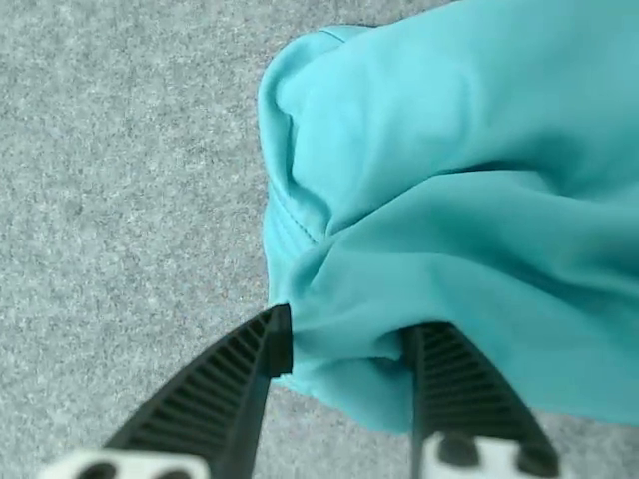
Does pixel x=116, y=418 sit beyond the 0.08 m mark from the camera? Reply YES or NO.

YES.

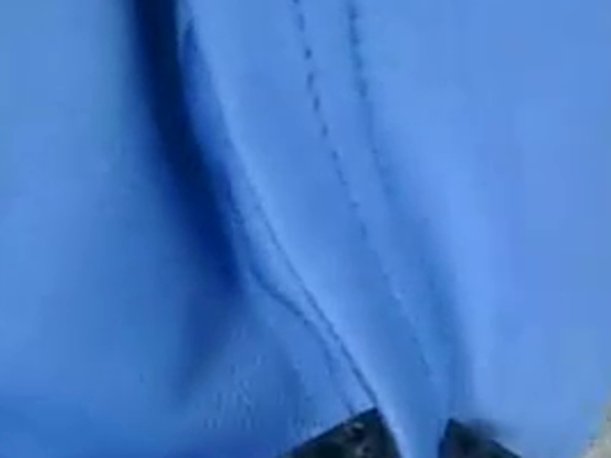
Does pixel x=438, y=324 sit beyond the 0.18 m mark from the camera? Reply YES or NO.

NO.

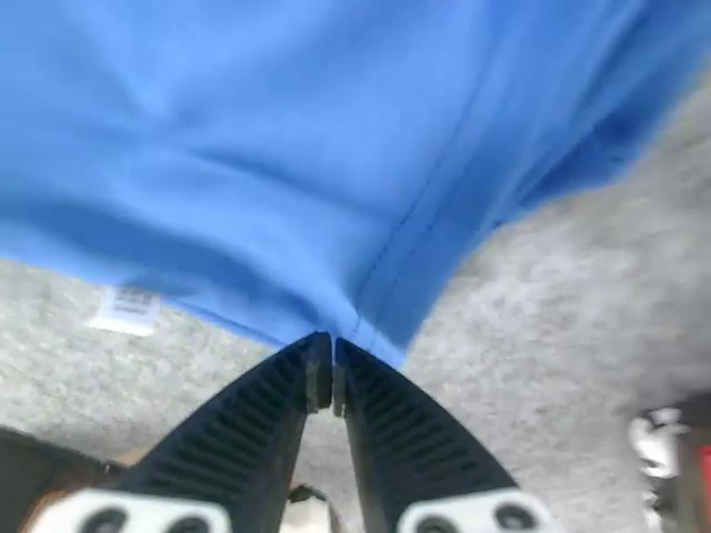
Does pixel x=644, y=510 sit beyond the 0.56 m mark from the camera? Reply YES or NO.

NO.

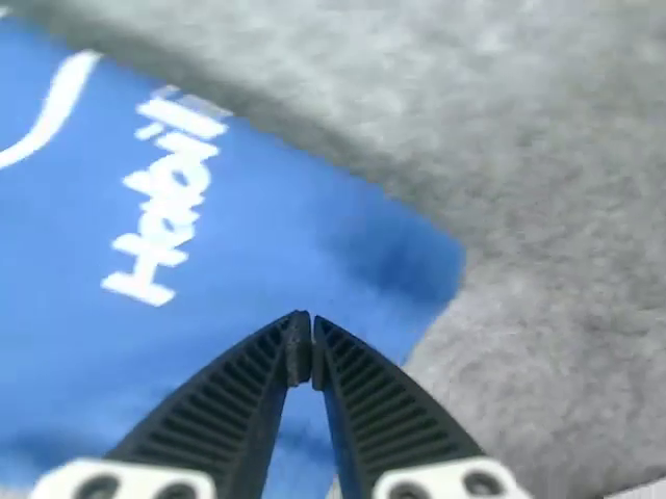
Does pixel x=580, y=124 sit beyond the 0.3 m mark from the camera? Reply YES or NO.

NO.

